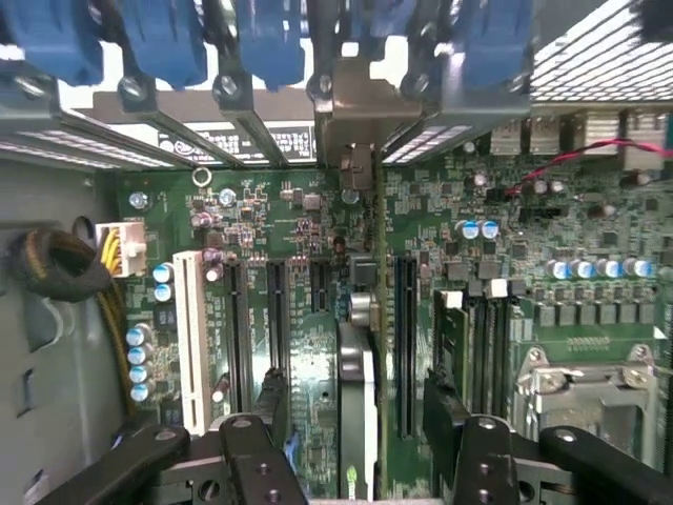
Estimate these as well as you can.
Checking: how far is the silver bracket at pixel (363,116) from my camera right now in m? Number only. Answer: 0.090
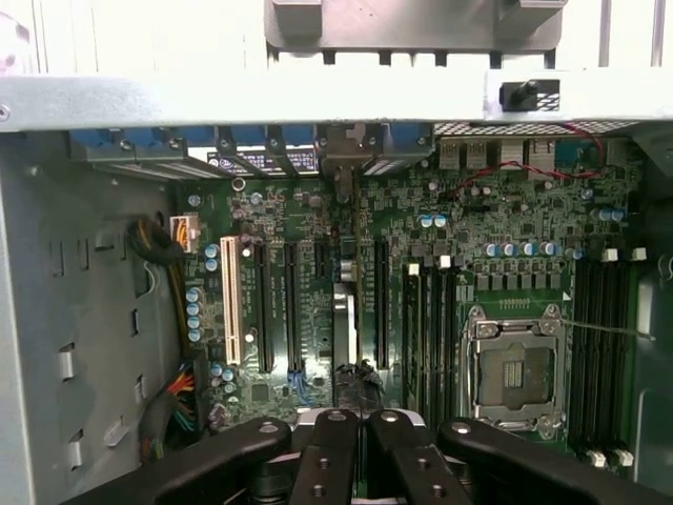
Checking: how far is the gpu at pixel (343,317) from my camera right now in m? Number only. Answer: 0.227
